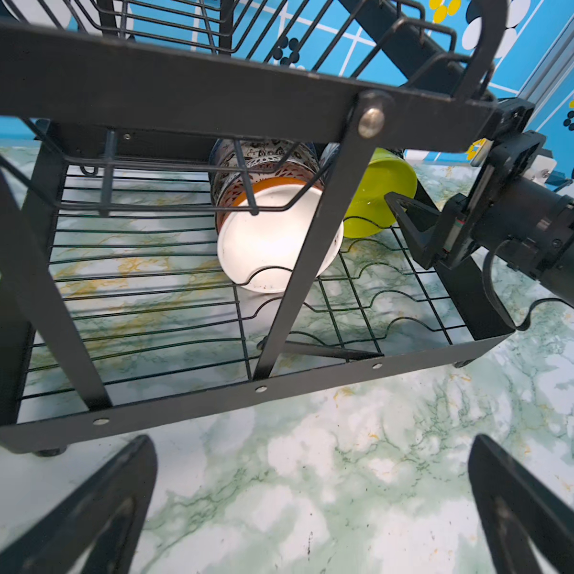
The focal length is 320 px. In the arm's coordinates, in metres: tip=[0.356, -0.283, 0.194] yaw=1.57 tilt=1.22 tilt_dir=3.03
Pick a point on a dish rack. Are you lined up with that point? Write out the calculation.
Dish rack: pixel (229, 398)
Going straight down, the gripper lands at: (230, 525)
Offset right in the image: about -0.016 m
Offset up in the image: about 0.063 m
Image right, in the arm's axes = (cos(yaw), sin(yaw)) = (cos(1.57), sin(1.57)) = (0.001, 1.000)
Image up, in the arm's axes = (-sin(yaw), cos(yaw)) = (-1.000, 0.001)
Move = offset right * image right + offset up * image up = -0.016 * (0.001, 1.000) + 0.063 * (-1.000, 0.001) = (-0.063, -0.016) m
Target = tip + move = (0.356, -0.283) + (-0.063, -0.016) = (0.293, -0.299) m
Length of the move = sqrt((-0.063)^2 + (-0.016)^2) = 0.065 m
Lined up (within 0.02 m)? 0.065 >= 0.02, so no
